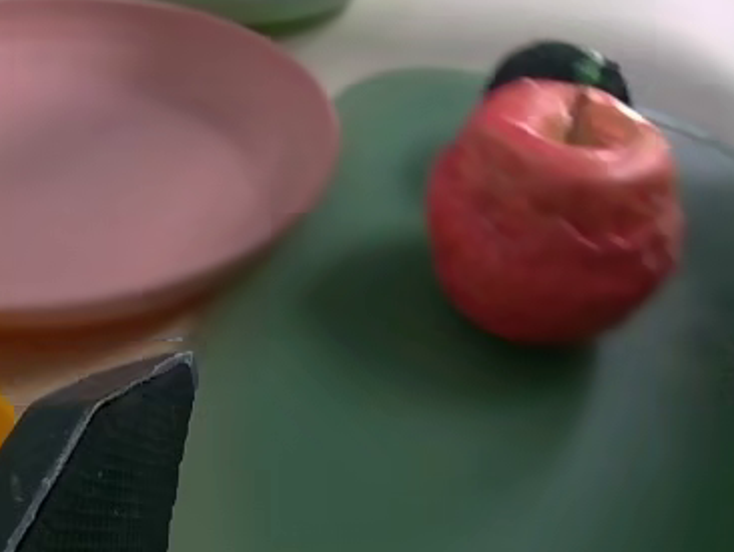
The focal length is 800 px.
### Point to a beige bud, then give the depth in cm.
No beige bud visible.

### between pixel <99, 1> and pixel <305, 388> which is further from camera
Pixel <99, 1>.

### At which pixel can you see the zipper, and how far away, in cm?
Zipper not visible.

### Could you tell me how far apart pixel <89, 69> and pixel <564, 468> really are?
24.5cm.

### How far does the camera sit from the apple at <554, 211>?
20.4cm.

